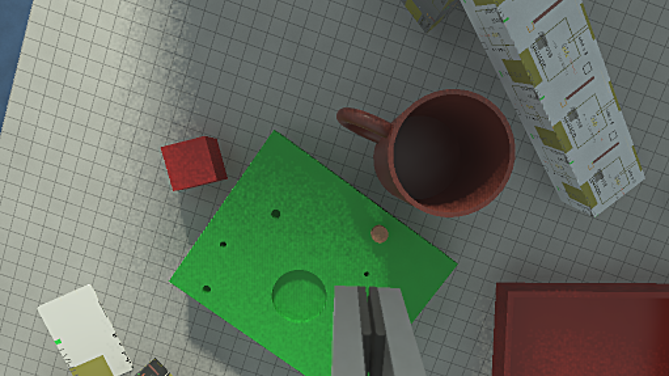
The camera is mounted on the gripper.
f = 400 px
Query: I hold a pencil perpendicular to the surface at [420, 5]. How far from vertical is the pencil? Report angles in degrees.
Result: 90°
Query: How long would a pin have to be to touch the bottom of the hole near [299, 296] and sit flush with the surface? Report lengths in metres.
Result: 0.006 meters
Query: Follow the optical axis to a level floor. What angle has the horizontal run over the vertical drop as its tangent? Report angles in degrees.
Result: 3°
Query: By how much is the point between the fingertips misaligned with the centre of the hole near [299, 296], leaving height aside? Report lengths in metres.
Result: 0.071 meters
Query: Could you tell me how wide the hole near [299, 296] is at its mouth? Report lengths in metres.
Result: 0.043 meters
